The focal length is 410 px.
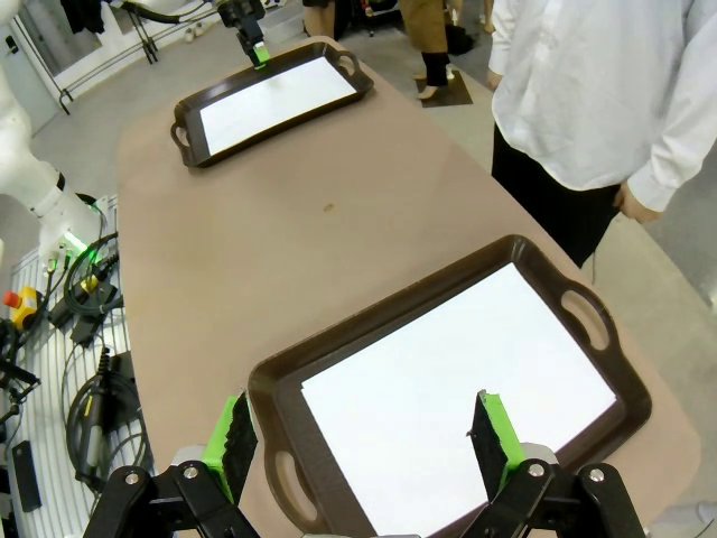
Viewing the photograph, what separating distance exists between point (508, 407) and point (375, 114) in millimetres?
551

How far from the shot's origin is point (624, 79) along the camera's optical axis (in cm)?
42.2

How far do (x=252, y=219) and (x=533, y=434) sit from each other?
495 mm

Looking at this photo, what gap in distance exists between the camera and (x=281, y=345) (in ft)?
1.620

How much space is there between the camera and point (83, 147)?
2.619m

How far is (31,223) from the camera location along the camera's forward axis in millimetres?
2239

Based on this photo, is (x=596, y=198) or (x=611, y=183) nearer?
(x=611, y=183)

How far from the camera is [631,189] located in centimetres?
50.5

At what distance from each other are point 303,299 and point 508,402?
0.284 m

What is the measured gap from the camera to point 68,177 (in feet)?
7.959

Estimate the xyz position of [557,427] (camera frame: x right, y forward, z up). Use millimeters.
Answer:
(212, 379, -158)

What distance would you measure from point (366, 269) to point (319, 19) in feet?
6.965

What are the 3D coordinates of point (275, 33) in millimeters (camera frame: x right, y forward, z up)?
(-670, 2741, 1961)

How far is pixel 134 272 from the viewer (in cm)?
60.2

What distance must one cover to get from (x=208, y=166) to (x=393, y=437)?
58.0cm

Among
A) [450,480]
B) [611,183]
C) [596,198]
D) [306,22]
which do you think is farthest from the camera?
[306,22]

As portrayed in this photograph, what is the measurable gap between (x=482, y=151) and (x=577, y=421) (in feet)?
5.256

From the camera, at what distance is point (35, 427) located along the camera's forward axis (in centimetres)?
63.8

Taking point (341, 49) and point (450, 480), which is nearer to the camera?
point (450, 480)

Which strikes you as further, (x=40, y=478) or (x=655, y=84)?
(x=40, y=478)

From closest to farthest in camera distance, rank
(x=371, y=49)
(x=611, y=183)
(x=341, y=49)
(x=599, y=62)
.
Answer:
1. (x=599, y=62)
2. (x=611, y=183)
3. (x=341, y=49)
4. (x=371, y=49)

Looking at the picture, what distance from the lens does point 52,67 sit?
3027 millimetres

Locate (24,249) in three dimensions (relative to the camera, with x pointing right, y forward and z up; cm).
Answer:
(-232.8, 210.7, 21.8)
